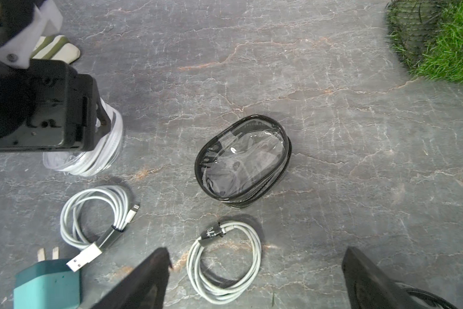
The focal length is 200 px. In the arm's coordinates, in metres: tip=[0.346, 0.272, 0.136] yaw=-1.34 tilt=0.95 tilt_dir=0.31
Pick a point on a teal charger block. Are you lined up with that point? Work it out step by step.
Teal charger block: at (46, 291)
Spot straight below the gripper: (269, 260)
Error right in the image ≈ -0.199 m
Error up in the image ≈ -0.024 m
Image right, in the arm's axes = (cos(yaw), sin(yaw)) = (cos(-1.34), sin(-1.34)) = (0.229, -0.973)
Image up, in the arm's axes = (-sin(yaw), cos(yaw)) = (0.973, 0.229)
Move = error right × image right + error up × image up = -0.199 × (0.229, -0.973) + (-0.024) × (0.973, 0.229) = (-0.069, 0.188) m
Target = tip + move = (0.346, 0.272) + (-0.069, 0.188) = (0.277, 0.460) m
Length of the move = √((-0.069)² + 0.188²) = 0.200 m
Lined up (within 0.02 m)? 0.200 ≥ 0.02, so no
